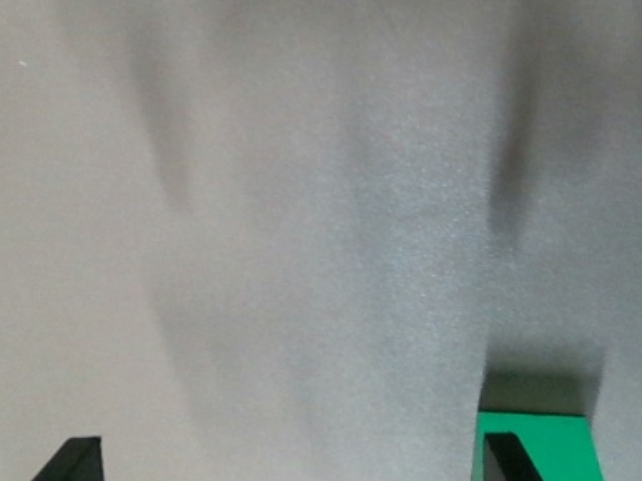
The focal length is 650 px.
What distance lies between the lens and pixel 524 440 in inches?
7.94

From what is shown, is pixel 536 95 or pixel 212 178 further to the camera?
pixel 212 178

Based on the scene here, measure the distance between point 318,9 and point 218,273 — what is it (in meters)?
0.09

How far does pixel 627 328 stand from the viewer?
0.19 metres

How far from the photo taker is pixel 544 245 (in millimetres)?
180

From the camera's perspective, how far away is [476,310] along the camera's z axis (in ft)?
0.64

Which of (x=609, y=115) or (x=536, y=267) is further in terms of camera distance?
(x=536, y=267)

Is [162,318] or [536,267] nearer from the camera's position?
[536,267]

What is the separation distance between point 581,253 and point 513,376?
50 millimetres

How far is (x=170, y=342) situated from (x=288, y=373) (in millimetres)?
42

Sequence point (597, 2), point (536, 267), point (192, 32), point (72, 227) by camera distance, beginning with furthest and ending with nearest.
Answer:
point (72, 227), point (536, 267), point (192, 32), point (597, 2)

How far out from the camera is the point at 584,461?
19.4 centimetres

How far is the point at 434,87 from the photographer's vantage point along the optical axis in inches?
6.34

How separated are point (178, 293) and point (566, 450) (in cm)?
13.1

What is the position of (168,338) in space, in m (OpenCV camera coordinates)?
(-0.052, 0.033, 0.223)

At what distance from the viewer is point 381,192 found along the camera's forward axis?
179 mm

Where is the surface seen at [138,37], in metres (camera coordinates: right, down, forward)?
(-0.048, -0.053, 0.167)

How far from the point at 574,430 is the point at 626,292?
0.164 feet

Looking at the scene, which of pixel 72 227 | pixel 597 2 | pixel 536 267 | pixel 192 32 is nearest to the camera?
pixel 597 2

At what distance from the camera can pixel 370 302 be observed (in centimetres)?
20.0

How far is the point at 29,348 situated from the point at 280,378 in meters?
0.09

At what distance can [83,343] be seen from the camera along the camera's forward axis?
0.23 m

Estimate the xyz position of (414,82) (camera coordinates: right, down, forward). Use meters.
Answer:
(0.024, -0.040, 0.161)
